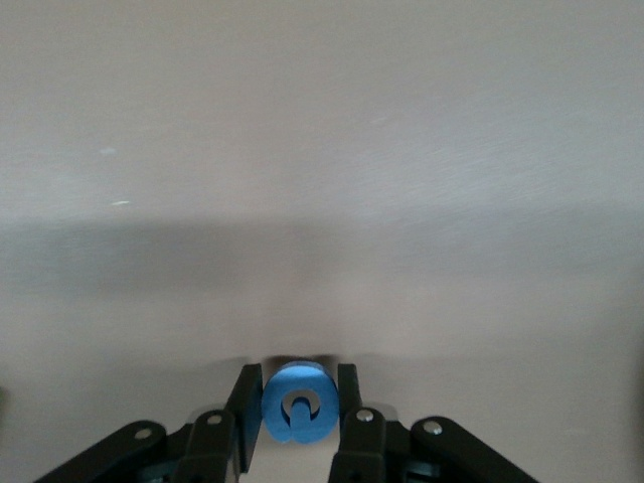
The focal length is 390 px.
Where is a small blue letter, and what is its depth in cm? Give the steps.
Position in the image: (298, 405)
Edge pixels: (300, 360), (300, 443)
Apparent span = 443 − 360 = 83 px
True span ≈ 2.9 cm
Distance = focal length × true span ÷ apparent span = 390 × 2.9 ÷ 83 = 13.6 cm
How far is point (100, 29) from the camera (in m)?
0.157
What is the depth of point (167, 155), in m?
0.161
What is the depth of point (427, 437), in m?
0.104
